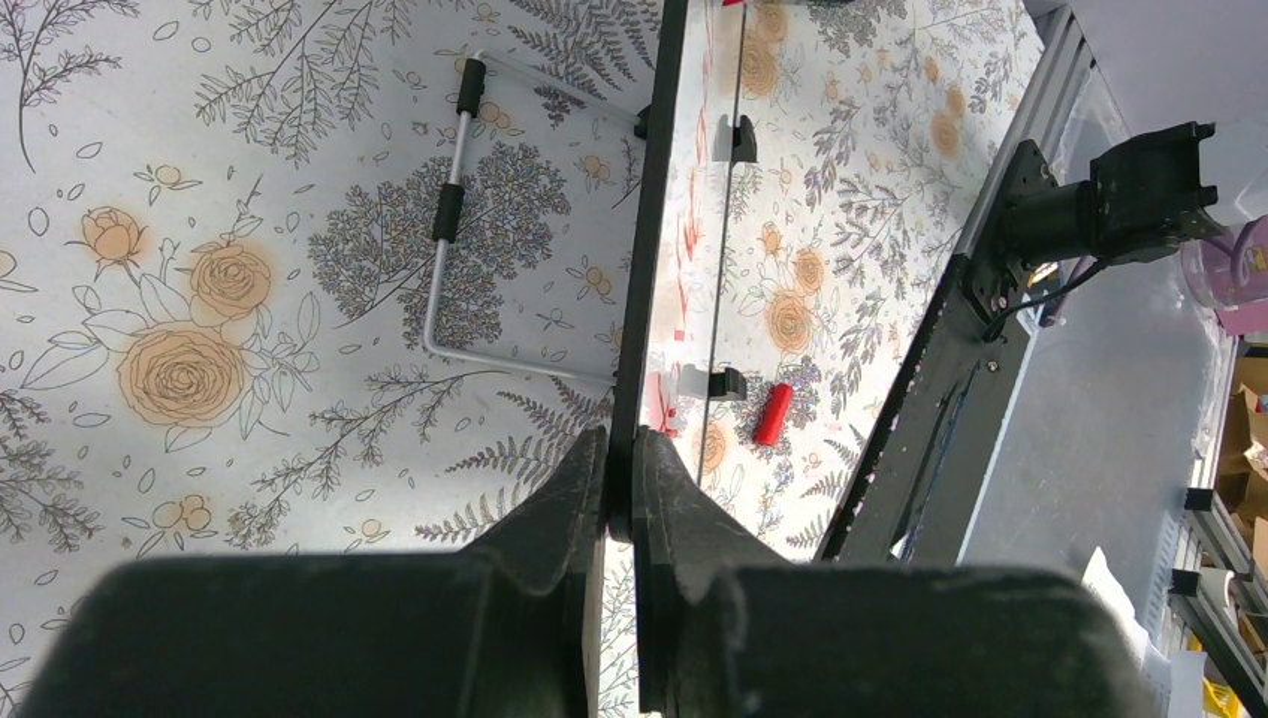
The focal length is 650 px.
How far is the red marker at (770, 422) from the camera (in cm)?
41.0
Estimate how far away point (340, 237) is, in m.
0.275
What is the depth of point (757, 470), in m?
0.396
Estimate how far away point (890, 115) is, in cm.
50.1
